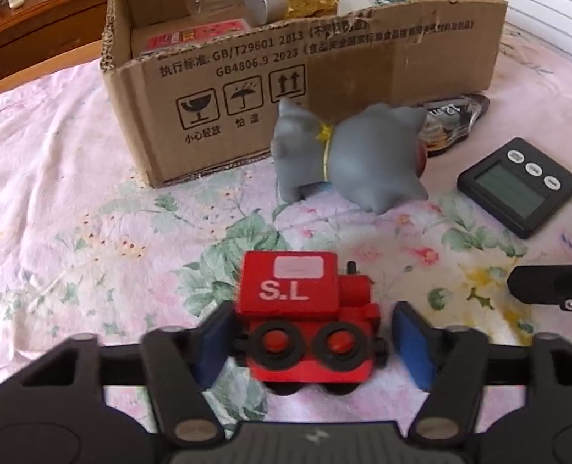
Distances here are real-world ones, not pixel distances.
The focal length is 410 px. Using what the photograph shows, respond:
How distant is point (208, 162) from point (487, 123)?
0.184 metres

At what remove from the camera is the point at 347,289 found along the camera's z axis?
0.467 ft

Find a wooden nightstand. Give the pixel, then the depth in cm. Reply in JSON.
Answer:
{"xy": [45, 14], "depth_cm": 79.6}

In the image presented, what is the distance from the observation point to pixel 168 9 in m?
0.354

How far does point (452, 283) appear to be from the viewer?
17.1cm

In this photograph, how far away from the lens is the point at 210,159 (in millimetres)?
218

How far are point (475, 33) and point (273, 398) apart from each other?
0.240 m

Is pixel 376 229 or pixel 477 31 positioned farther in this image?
pixel 477 31

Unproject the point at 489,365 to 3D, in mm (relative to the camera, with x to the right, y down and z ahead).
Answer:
(49, 33, 87)

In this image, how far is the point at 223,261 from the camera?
0.187m

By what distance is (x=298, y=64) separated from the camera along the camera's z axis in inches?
7.69

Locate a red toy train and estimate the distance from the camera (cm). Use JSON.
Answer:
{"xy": [307, 319], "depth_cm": 13.3}

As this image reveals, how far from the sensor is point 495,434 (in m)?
0.054

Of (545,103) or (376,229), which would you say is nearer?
(376,229)

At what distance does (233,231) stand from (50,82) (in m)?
0.274

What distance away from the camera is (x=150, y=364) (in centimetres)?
8.3

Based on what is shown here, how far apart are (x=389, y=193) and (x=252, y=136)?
8.5 centimetres

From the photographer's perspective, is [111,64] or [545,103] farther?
[545,103]

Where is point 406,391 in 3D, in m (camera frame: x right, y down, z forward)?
(0.045, 0.061, 0.143)
